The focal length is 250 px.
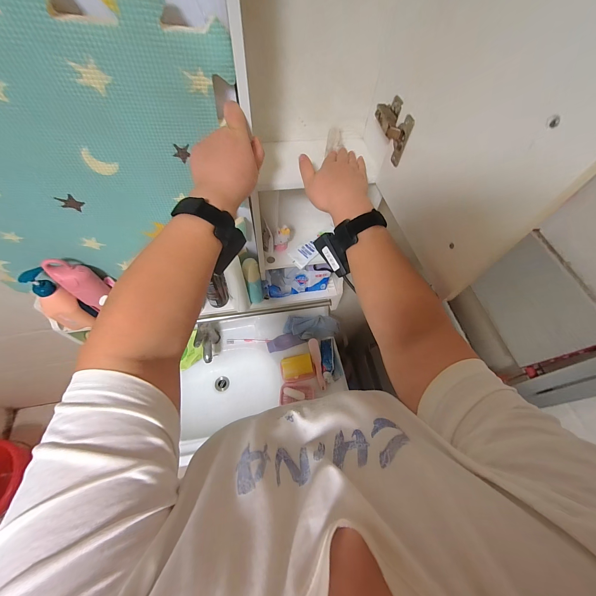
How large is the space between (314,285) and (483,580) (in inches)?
25.72

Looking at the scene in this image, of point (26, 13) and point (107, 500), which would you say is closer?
point (107, 500)

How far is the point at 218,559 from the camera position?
0.145 metres

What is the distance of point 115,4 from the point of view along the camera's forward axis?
256 millimetres

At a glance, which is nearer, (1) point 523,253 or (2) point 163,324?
(2) point 163,324

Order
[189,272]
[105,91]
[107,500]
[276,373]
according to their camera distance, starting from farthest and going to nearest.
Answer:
[276,373] > [105,91] > [189,272] > [107,500]

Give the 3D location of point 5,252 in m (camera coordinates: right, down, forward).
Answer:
(-0.594, -0.093, 0.512)

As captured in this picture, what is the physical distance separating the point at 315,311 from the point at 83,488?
942mm

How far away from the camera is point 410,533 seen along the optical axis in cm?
14.9

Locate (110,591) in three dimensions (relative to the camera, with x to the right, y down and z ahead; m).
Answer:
(-0.093, 0.146, 0.126)

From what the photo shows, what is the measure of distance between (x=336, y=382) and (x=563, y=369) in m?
0.609

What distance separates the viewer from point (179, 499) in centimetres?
18.2

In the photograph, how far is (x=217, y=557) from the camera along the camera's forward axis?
14.5cm

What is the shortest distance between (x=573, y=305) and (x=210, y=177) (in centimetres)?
62.8

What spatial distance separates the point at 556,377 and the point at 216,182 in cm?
70.1

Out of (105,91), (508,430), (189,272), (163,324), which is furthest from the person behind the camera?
(105,91)

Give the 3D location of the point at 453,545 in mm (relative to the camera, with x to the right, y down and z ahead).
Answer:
(86, 136, 139)

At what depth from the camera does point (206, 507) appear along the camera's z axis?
174mm

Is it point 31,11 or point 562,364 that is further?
point 562,364

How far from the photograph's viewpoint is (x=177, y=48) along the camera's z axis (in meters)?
0.296

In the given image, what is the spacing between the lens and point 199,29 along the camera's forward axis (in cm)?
28.7

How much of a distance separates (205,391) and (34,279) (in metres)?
0.714

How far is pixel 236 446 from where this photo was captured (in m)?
0.237
